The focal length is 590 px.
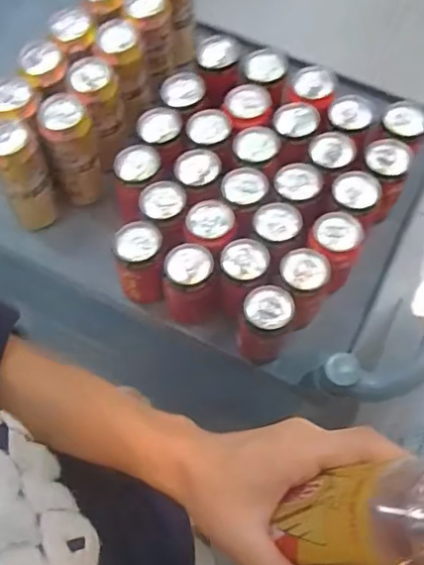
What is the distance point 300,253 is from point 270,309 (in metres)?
0.080

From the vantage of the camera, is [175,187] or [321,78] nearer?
[175,187]

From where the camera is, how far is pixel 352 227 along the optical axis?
731mm

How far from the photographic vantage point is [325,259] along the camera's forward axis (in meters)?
0.702

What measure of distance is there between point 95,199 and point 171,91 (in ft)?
0.602

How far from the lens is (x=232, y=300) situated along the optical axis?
73.2cm

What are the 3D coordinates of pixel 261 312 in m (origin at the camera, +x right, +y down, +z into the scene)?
(0.058, 0.036, 0.691)

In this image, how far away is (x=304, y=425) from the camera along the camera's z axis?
358mm

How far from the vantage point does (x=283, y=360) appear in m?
0.768

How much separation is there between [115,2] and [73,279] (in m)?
0.375

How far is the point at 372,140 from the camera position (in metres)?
0.791

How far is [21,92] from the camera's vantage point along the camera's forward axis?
29.17 inches

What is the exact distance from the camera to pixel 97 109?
747 mm

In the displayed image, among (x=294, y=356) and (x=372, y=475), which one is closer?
(x=372, y=475)

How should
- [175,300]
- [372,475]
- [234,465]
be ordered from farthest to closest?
[175,300]
[234,465]
[372,475]

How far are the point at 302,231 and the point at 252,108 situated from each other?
192mm

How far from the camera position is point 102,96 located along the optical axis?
2.444 ft

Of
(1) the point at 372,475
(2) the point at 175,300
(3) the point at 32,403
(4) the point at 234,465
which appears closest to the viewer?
(1) the point at 372,475

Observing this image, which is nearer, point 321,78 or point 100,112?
point 100,112

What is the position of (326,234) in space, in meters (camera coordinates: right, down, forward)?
(0.140, -0.059, 0.725)

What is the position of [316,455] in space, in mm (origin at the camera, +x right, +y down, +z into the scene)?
(60, 99, 333)

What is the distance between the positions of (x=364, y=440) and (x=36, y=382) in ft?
0.768

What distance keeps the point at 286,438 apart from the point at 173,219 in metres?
0.424
